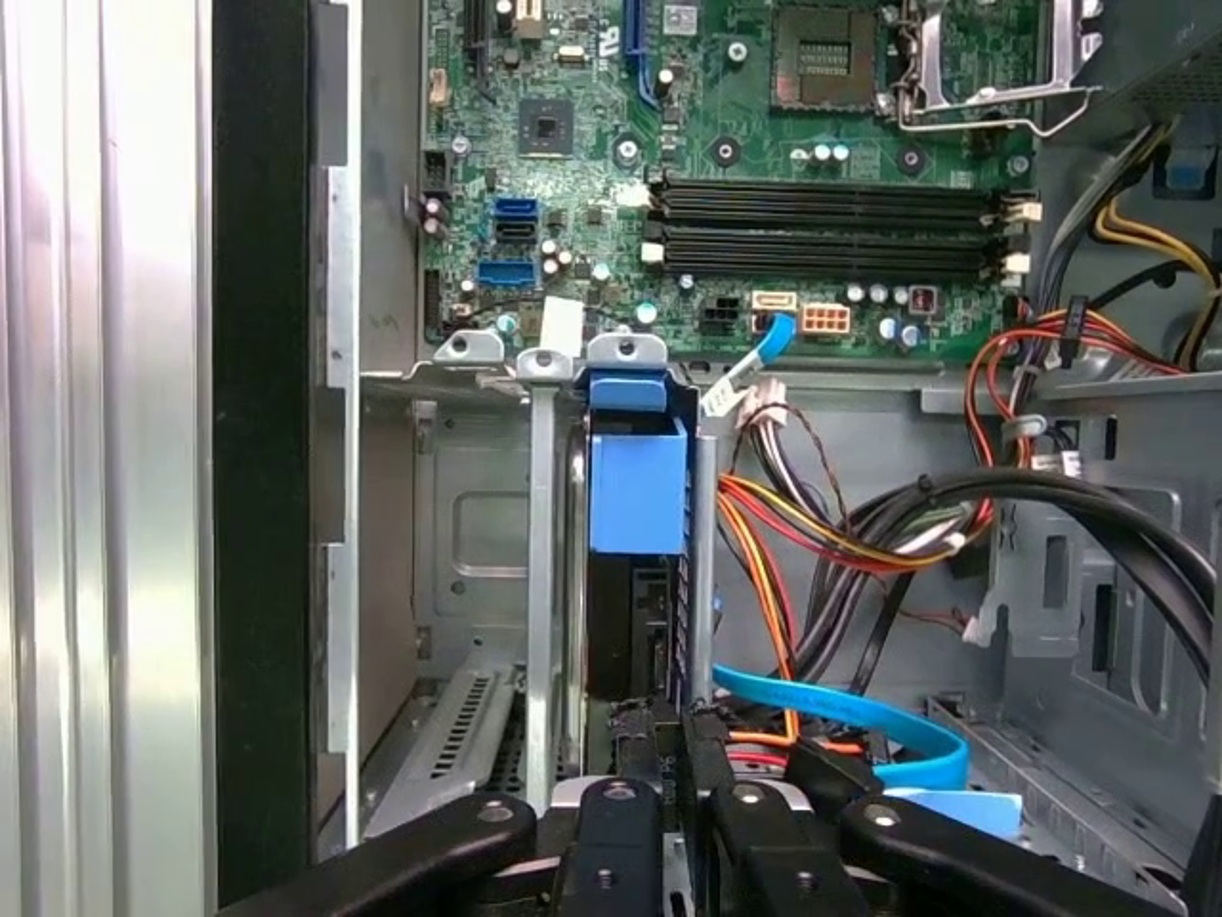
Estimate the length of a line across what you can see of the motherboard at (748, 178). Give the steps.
True span ≈ 24.1 cm
Edges: (423, 171), (1028, 185)
Span in pixels = √((1028 - 423)² + (185 - 171)²) = 605 px
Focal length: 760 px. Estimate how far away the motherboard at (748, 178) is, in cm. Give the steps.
Distance = focal length · true span / span in pixels = 760 · 24.1 / 605 = 30.3 cm
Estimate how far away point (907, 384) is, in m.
0.314
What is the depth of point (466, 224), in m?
0.299
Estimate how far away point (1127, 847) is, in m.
0.220
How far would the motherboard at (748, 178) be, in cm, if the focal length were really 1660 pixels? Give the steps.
Distance = focal length · true span / span in pixels = 1660 · 24.1 / 605 = 66.1 cm
